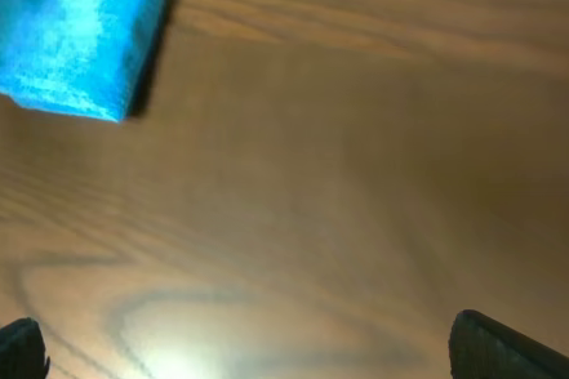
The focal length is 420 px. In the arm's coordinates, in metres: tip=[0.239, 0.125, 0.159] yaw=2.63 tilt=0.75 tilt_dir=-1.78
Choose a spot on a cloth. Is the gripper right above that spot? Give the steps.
Cloth: pixel (58, 26)
Where the gripper would land: (313, 328)
Error right in the image ≈ -0.175 m
Error up in the image ≈ 0.213 m
Image right, in the arm's axes = (cos(yaw), sin(yaw)) = (cos(2.63), sin(2.63)) = (-0.872, 0.490)
Image up, in the arm's axes = (-sin(yaw), cos(yaw)) = (-0.490, -0.872)
Move = error right * image right + error up * image up = -0.175 * (-0.872, 0.490) + 0.213 * (-0.490, -0.872) = (0.048, -0.271) m
New position = tip + move = (0.239, 0.125) + (0.048, -0.271) = (0.287, -0.146) m
Distance to move = sqrt(0.048^2 + (-0.271)^2) = 0.275 m
Lined up (within 0.02 m)? 0.275 >= 0.02, so no
